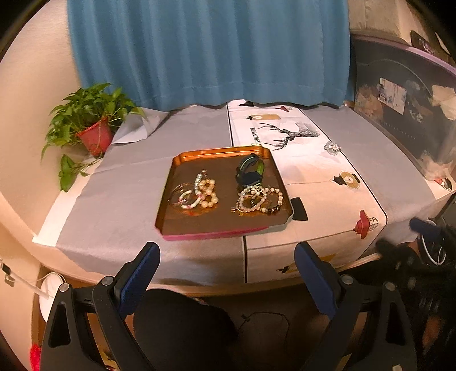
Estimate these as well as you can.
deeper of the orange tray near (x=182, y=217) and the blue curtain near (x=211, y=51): blue curtain
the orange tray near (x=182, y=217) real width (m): 0.259
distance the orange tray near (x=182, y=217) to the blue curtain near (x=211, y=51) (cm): 63.7
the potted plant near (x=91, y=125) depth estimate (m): 0.491
